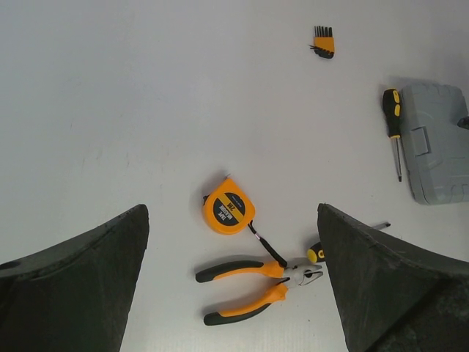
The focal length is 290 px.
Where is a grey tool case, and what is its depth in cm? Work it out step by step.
Pixel: (435, 144)
Opposite edges: (433, 84), (436, 204)
Apparent span = sqrt((436 - 433)^2 + (204 - 84)^2) = 120 px
Actual span: about 19.6 cm
Distance = focal length * actual span / apparent span = 290 * 19.6 / 120 = 47.4 cm
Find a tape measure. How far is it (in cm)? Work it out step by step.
Pixel: (229, 209)
Opposite edges: (209, 225), (245, 194)
Apparent span = sqrt((245 - 209)^2 + (225 - 194)^2) = 48 px
Actual span: about 5.8 cm
Distance = focal length * actual span / apparent span = 290 * 5.8 / 48 = 35.0 cm
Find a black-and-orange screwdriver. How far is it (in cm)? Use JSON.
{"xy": [391, 100], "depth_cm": 46.6}
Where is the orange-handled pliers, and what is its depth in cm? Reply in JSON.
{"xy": [300, 275], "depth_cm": 36.2}
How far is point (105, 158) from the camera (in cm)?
33.5
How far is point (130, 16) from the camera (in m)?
0.382
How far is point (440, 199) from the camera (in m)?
0.423
